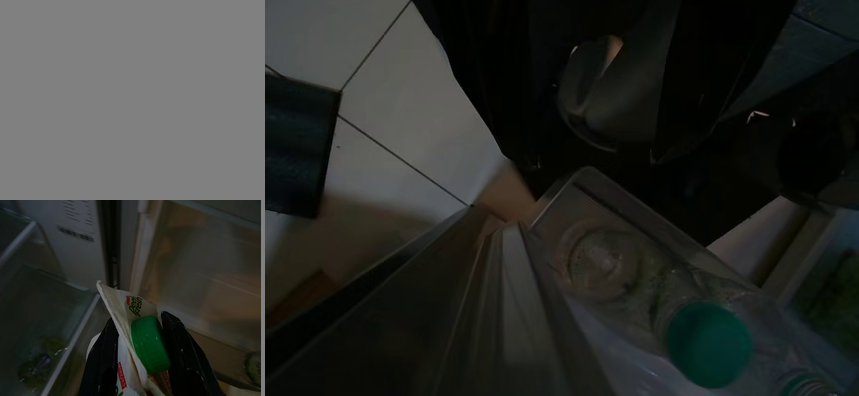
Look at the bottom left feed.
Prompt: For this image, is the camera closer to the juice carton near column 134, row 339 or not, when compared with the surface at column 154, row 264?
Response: yes

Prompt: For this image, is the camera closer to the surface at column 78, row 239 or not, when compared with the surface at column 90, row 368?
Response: no

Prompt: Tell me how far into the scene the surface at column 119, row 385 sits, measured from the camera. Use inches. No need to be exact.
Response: approx. 3 in

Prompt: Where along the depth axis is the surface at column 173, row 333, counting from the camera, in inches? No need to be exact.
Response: approx. 3 in

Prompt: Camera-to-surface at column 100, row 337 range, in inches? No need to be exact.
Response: approx. 3 in

